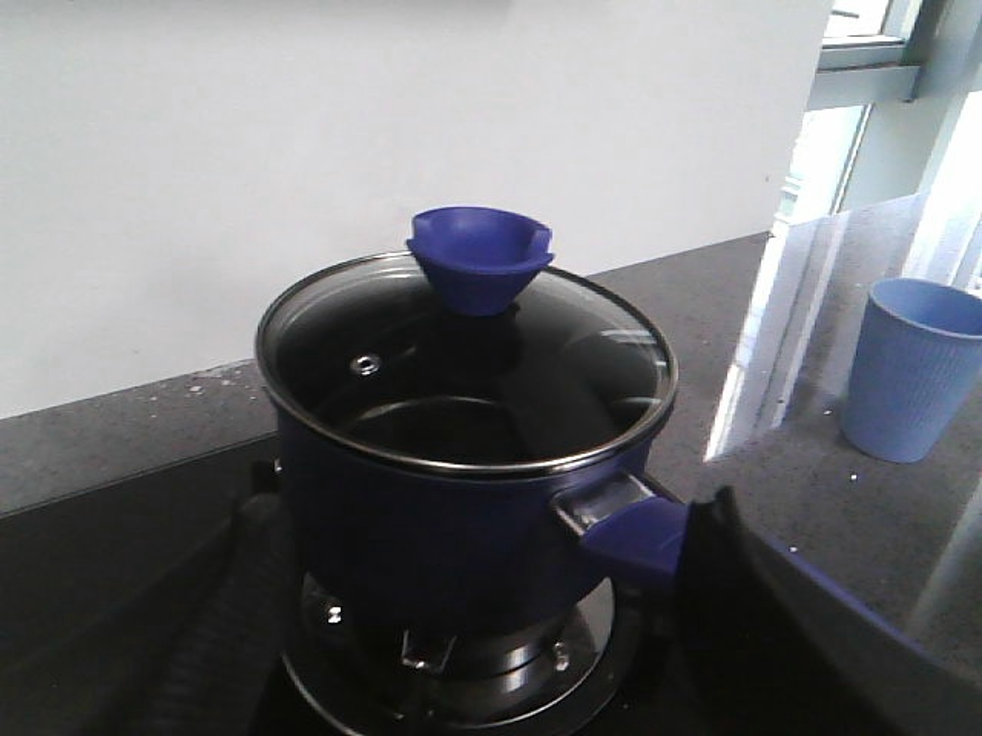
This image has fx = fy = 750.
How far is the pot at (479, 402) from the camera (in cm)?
28.3
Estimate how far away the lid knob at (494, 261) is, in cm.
27.3
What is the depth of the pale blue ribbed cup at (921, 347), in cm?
49.7
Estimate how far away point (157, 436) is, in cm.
46.9
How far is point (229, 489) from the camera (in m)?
0.433
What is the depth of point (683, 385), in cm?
57.7
